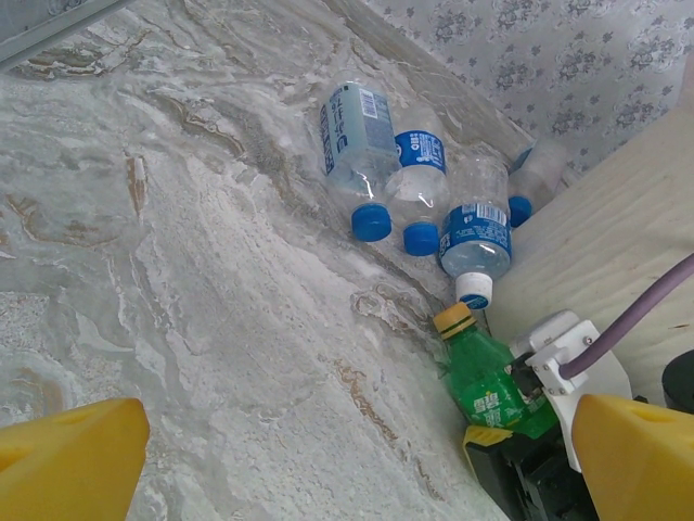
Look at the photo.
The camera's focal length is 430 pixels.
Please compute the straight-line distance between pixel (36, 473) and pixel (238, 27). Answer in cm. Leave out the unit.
46.4
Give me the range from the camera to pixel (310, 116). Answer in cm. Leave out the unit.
42.3
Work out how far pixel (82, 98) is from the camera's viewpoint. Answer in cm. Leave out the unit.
31.2
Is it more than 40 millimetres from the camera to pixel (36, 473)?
Yes.
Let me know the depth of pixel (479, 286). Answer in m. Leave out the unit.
0.359
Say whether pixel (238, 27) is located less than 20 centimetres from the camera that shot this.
No.
